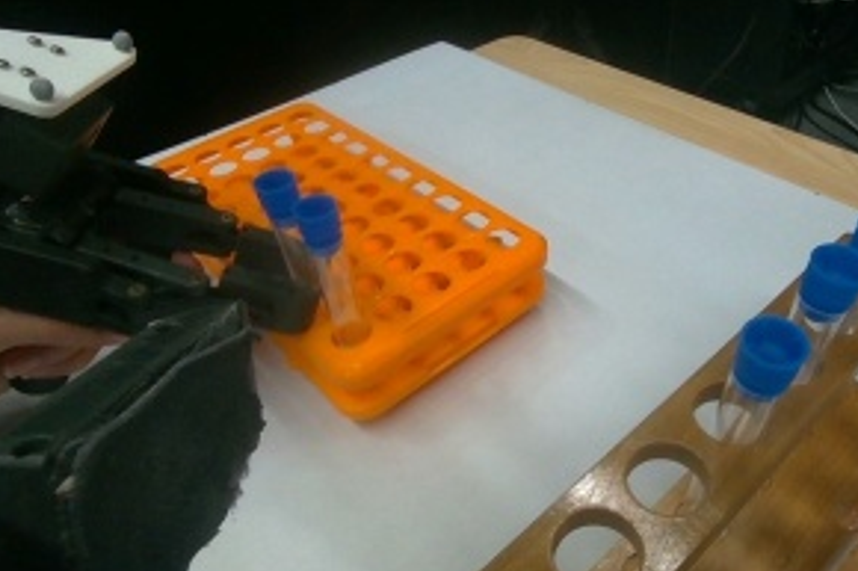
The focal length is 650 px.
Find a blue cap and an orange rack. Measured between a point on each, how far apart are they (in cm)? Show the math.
Blue cap: at (776, 347), depth ≈ 16.2 cm
Orange rack: at (448, 261), depth ≈ 31.1 cm
Offset across the image ≈ 9.9 cm
Depth offset = 31.1 - 16.2 = 14.9 cm
Straight-line distance = √(offset across the image² + depth offset²) = √(9.9² + 14.9²) = 17.9 cm
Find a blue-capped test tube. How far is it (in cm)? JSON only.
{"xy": [318, 208], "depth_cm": 23.7}
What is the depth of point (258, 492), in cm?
27.8
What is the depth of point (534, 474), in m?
0.28
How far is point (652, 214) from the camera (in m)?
0.41
